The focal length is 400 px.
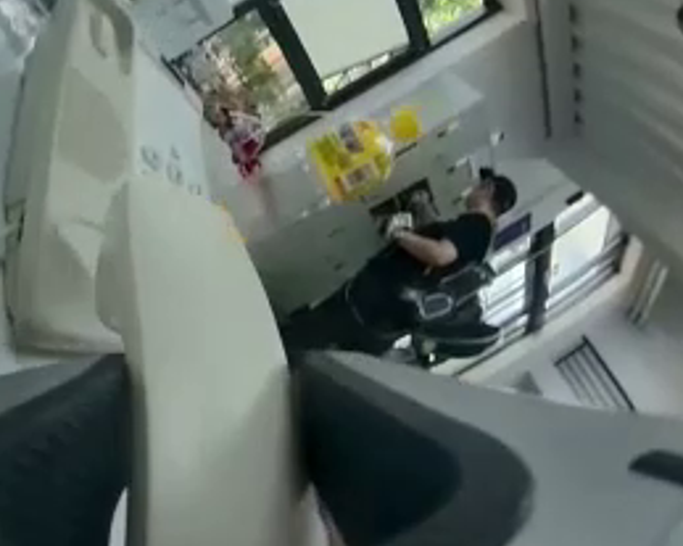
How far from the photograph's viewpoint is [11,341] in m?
0.121

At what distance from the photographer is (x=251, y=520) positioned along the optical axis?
0.293 feet

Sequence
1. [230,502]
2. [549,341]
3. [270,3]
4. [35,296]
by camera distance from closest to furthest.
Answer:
[230,502] → [35,296] → [270,3] → [549,341]

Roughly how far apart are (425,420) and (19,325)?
0.426 ft

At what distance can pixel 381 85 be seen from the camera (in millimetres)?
2603

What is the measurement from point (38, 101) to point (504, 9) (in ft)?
10.896

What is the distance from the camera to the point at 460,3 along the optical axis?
8.222ft

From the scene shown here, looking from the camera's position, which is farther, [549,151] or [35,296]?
[549,151]

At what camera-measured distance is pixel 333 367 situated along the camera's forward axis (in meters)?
0.097

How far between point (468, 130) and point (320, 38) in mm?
1099

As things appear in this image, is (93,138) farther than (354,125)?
No

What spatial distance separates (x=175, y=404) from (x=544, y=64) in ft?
11.328

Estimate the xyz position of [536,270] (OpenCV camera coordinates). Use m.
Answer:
(2.725, 0.052, 5.769)

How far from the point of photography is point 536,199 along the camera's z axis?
13.056 ft

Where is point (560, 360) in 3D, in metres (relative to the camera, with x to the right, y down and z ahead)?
(4.132, 1.748, 7.801)

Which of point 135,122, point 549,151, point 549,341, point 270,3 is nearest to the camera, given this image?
point 135,122

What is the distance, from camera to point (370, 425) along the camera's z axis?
0.288 feet

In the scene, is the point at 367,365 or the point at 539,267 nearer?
the point at 367,365

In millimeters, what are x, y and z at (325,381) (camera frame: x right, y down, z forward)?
(-3, 25, 96)

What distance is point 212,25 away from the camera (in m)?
1.467

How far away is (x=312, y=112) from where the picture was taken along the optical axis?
2.627m

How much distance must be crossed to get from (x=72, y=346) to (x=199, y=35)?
5.914 feet

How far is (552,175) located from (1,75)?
14.367 ft
